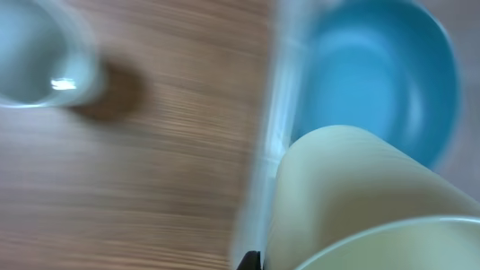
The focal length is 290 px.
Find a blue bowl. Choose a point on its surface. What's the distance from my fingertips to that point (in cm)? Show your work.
Where the fingertips would meet: at (264, 265), depth ≈ 9.5 cm
Blue bowl: at (381, 89), depth ≈ 34.4 cm
Forward = object depth − fingertip depth = 34.4 − 9.5 = 24.9 cm
Right of the fingertips ≈ 13.7 cm
Down from the fingertips ≈ -12.1 cm
Total distance = √(forward² + right² + down²) = √(24.9² + 13.7² + (-12.1)²) = 30.9 cm
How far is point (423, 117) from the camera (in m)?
0.338
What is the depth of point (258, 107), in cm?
32.7
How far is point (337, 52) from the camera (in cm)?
33.5
